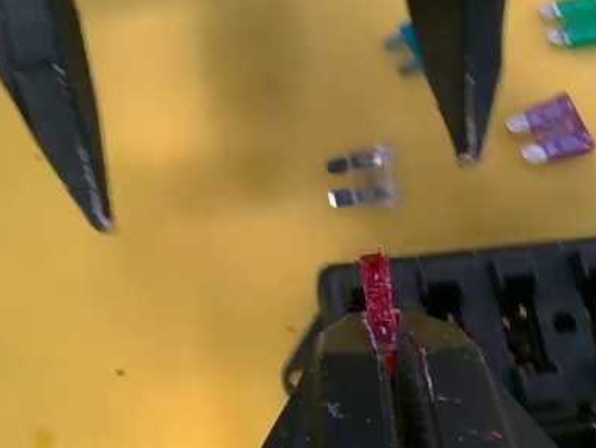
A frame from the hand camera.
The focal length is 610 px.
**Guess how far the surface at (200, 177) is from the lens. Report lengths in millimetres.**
170 millimetres, roughly.

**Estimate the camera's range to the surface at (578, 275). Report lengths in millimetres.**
I'd estimate 131 millimetres.

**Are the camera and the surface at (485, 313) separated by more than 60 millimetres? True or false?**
true

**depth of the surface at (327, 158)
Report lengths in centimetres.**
Approximately 17.1 centimetres.

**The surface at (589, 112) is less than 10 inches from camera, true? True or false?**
true

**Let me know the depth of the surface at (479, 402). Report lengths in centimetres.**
6.7 centimetres or so.

